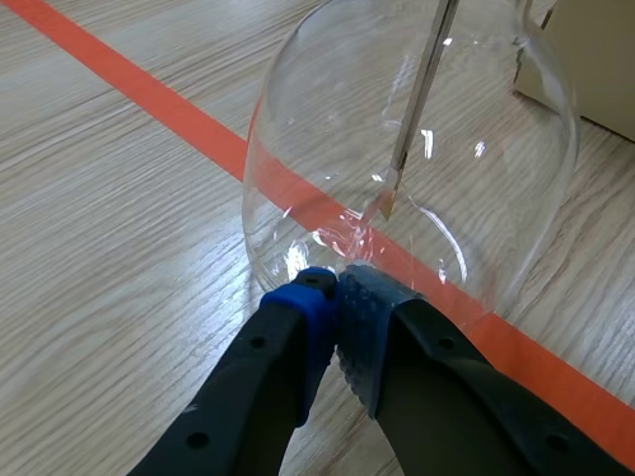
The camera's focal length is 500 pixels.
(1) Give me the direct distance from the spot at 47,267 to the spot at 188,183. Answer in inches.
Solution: 2.5 in
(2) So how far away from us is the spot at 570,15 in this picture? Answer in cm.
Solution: 24.5 cm
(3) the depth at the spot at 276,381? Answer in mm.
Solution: 84 mm
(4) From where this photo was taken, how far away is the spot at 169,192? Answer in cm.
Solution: 20.6 cm
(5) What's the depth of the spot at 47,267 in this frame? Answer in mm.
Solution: 177 mm
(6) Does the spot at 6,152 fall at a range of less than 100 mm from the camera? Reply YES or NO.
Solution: NO
